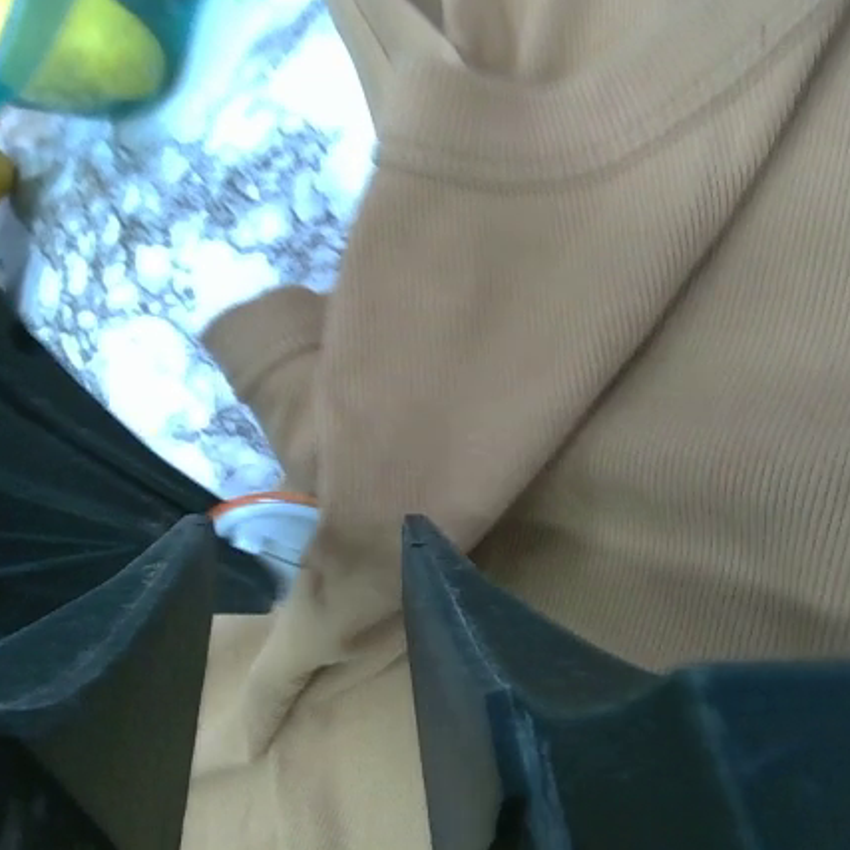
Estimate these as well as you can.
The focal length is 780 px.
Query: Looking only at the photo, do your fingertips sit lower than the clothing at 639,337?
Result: Yes.
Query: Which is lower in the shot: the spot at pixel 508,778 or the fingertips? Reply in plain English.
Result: The spot at pixel 508,778 is lower in the shot.
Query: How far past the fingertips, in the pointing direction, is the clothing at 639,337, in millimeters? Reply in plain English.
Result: The gripper's remaining advance to be level with the clothing at 639,337 is 47 mm.
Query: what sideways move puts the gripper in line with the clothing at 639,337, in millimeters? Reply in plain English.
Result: Centering the tool tip on the clothing at 639,337 calls for a sideways translation of 74 mm right.
